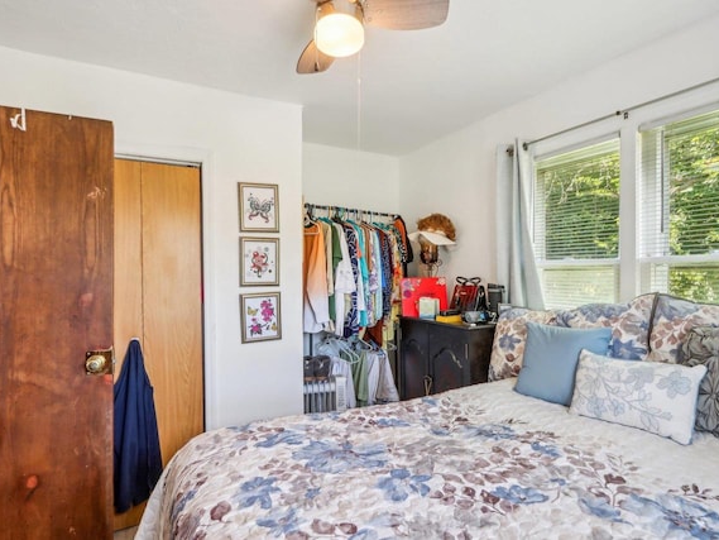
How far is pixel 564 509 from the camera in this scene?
0.98 m

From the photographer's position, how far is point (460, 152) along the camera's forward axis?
10.6 feet

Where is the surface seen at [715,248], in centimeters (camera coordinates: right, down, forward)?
(162, -10, 185)

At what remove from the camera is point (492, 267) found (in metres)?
2.97

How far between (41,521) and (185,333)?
1.03 m

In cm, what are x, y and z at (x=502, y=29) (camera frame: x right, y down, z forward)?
(66, -110, 187)

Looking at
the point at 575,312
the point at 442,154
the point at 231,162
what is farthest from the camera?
the point at 442,154

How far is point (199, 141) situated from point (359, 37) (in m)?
1.35

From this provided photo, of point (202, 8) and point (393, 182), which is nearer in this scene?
point (202, 8)

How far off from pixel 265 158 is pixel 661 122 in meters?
2.18

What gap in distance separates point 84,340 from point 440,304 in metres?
2.32

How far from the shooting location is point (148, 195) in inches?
90.1

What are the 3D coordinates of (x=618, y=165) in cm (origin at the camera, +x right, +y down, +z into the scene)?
(143, -58, 225)

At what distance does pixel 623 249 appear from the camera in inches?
85.7

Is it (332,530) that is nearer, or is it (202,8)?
(332,530)

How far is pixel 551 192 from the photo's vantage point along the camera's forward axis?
104 inches

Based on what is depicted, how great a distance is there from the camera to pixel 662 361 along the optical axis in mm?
1648

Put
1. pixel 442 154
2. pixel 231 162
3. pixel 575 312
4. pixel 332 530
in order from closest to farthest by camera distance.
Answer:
pixel 332 530 < pixel 575 312 < pixel 231 162 < pixel 442 154

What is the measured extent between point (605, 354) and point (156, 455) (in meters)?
2.38

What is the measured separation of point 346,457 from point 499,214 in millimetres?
2029

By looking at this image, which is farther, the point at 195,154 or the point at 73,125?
the point at 195,154

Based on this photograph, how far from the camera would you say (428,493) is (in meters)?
1.06

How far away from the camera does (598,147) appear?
2354 millimetres
